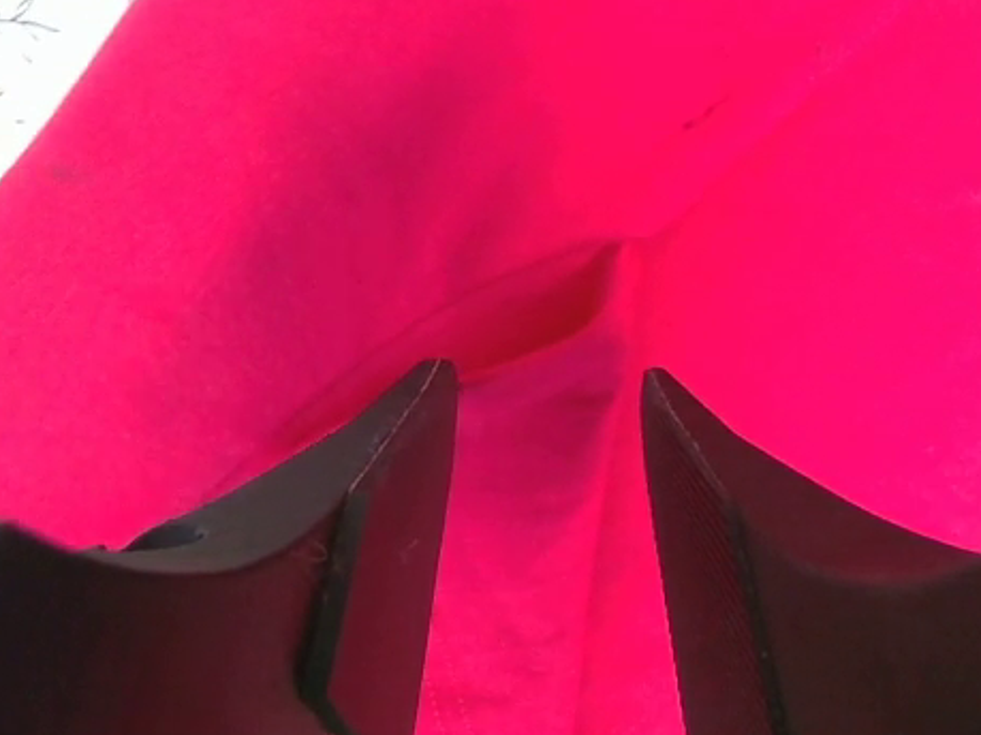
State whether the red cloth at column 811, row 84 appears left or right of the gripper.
right
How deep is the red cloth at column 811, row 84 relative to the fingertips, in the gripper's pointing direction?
about 0.04 m
